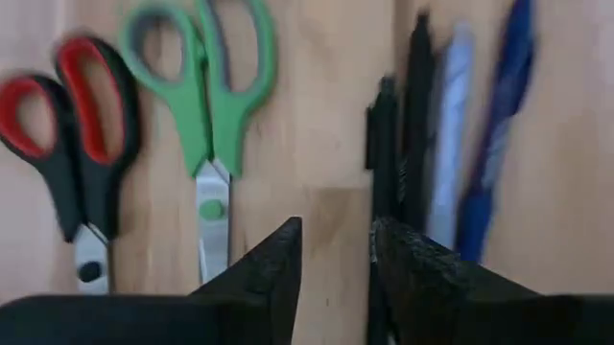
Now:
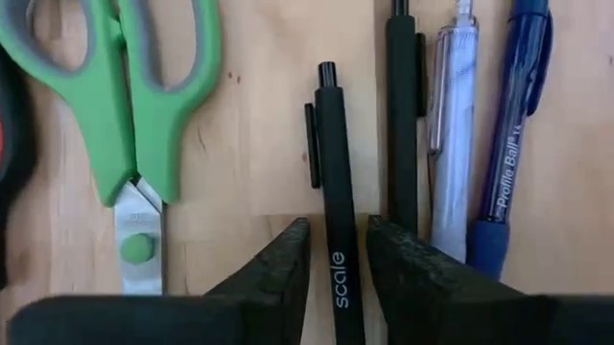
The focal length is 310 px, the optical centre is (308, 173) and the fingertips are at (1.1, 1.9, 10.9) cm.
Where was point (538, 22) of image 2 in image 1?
[522, 42]
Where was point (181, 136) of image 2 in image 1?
[245, 128]
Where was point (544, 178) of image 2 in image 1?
[528, 164]
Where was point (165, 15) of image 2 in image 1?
[236, 44]
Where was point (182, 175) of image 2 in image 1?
[245, 157]
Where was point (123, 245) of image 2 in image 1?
[201, 207]
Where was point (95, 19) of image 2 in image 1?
[187, 44]
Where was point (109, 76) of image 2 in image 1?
[196, 86]
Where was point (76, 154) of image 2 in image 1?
[171, 144]
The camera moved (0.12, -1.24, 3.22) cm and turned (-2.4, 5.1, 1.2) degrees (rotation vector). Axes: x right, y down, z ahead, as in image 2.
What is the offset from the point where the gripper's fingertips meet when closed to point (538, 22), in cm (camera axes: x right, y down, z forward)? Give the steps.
In image 1: (522, 42)
Lens distortion: small
With the camera's turn undone = (522, 42) rotated by (2.4, -5.1, -1.2) degrees = (484, 30)
Disparity in x = 484 - 538 = -54 px
Pixels from centre = 484 - 308 = 176 px
Depth = (focal length * move right - pixels from centre * move ahead) / disparity = (310 * 0.12 - 176 * 3.22) / (-54) = (37.2 - 566.72) / (-54) = -529.52 / (-54) = 9.8 cm
Right of the camera ≈ 7.4 cm
Down from the camera ≈ -4.9 cm
From the fingertips = (right, down, depth) - fingertips = (7.4, -4.9, 9.8) - (1.1, 1.9, 10.9) = (6.3, -6.8, -1.1) cm
Is that point where the fingertips would close? no
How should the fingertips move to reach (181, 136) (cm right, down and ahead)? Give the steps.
In image 1: (245, 128)
Lens distortion: small
With the camera's turn undone = (245, 128) rotated by (2.4, -5.1, -1.2) degrees = (214, 115)
Disparity in x = 214 - 181 = 33 px
Pixels from centre = 214 - 308 = -94 px
Depth = (focal length * move right - pixels from centre * move ahead) / disparity = (310 * 0.12 - (-94) * 3.22) / 33 = (37.2 - (-302.68)) / 33 = 339.88 / 33 = 10.3 cm
Right of the camera = (x - centre x) * depth / focal length = (181 - 308) * 10.3 / 310 = -4.2 cm
Down from the camera = (y - centre y) * depth / focal length = (136 - 173) * 10.3 / 310 = -1.2 cm
From the fingertips = (right, down, depth) - fingertips = (-4.2, -1.2, 10.3) - (1.1, 1.9, 10.9) = (-5.3, -3.1, -0.6) cm
Is that point where the fingertips would close? no
